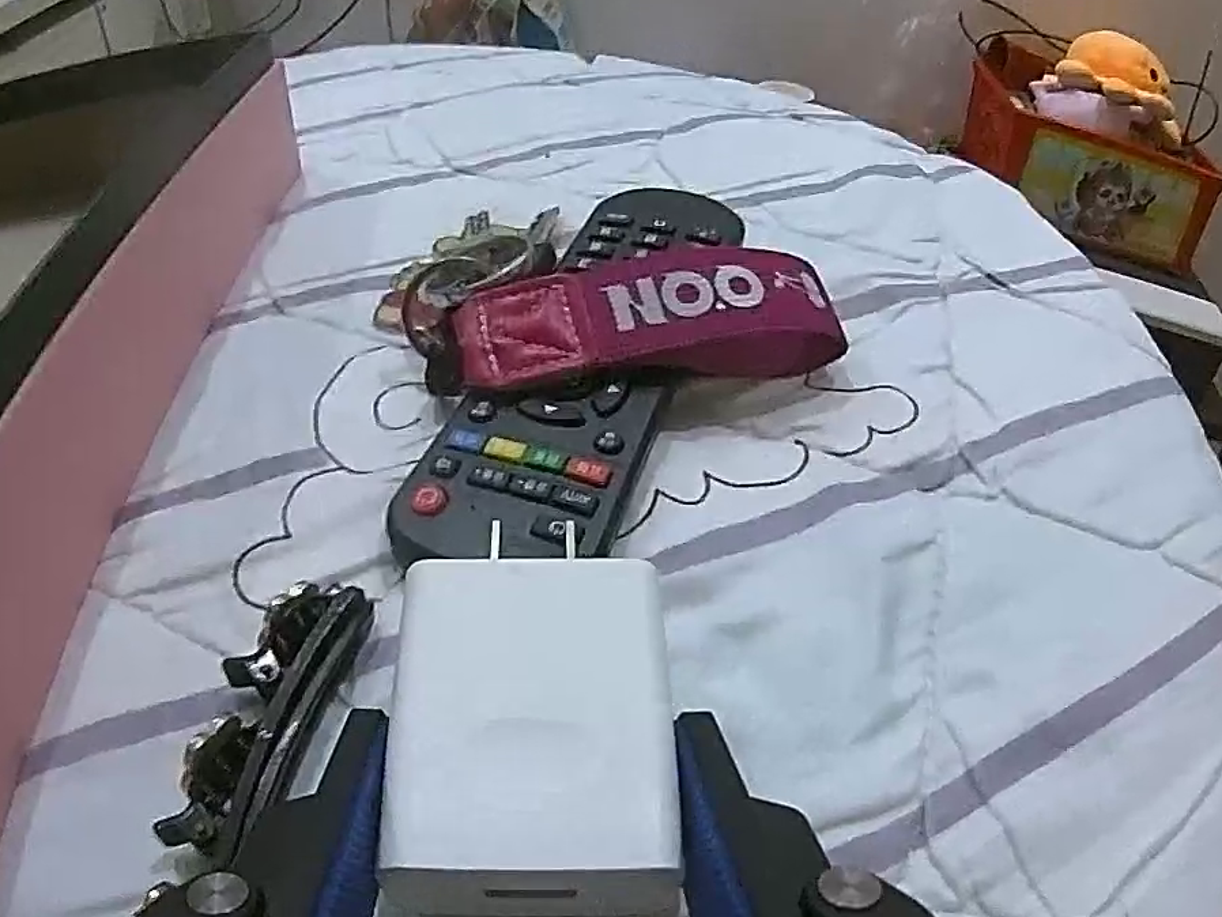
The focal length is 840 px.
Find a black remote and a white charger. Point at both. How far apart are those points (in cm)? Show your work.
Black remote: at (553, 456), depth: about 17.1 cm
White charger: at (530, 757), depth: about 10.6 cm
Offset in the image plane: about 4.4 cm
Depth offset = 17.1 - 10.6 = 6.5 cm
Straight-line distance = sqrt(offset in the image plane^2 + depth offset^2) = sqrt(4.4^2 + 6.5^2) = 7.8 cm
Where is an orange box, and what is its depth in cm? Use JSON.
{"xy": [1127, 197], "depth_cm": 77.3}
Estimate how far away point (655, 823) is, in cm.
10.0
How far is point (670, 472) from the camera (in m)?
0.180
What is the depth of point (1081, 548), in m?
0.160
